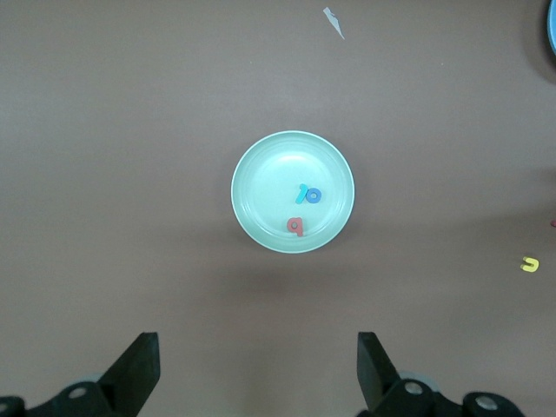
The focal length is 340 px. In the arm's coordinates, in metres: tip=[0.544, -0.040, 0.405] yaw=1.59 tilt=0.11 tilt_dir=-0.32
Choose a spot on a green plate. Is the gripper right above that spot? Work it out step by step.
Green plate: pixel (292, 162)
Spot straight below the gripper: (283, 202)
Offset right in the picture ≈ 0.014 m
Offset up in the picture ≈ 0.065 m
Picture right, in the arm's axes = (cos(yaw), sin(yaw)) = (cos(1.59), sin(1.59)) = (-0.019, 1.000)
Picture up, in the arm's axes = (-sin(yaw), cos(yaw)) = (-1.000, -0.019)
Move = offset right × picture right + offset up × picture up = 0.014 × (-0.019, 1.000) + 0.065 × (-1.000, -0.019) = (-0.065, 0.013) m
New position = tip + move = (0.544, -0.040) + (-0.065, 0.013) = (0.479, -0.027) m
Length of the move = √((-0.065)² + 0.013²) = 0.066 m
Lined up (within 0.02 m)? 0.066 ≥ 0.02, so no
